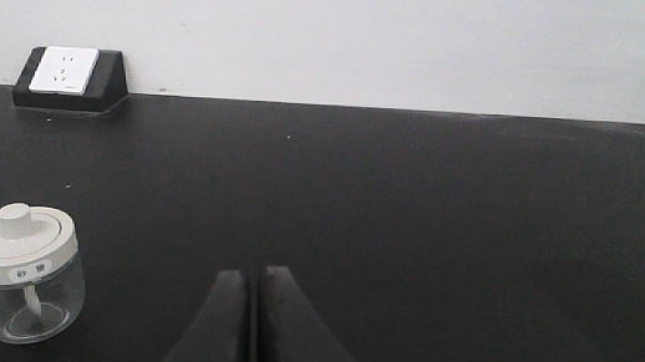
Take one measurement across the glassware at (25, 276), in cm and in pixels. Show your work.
True size ≈ 10.6 cm
Edges: (8, 206), (42, 341)
Size in the image = sqrt((42 - 8)^2 + (341 - 206)^2) = 139 px
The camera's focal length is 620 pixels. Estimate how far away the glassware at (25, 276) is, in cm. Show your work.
Distance = focal length * true size / size in the image = 620 * 10.6 / 139 = 47.3 cm
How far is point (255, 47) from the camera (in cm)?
89.5
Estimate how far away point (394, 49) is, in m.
0.85
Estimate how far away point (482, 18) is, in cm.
80.6
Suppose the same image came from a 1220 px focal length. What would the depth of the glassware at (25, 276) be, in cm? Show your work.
Distance = focal length * true size / size in the image = 1220 * 10.6 / 139 = 93.0 cm
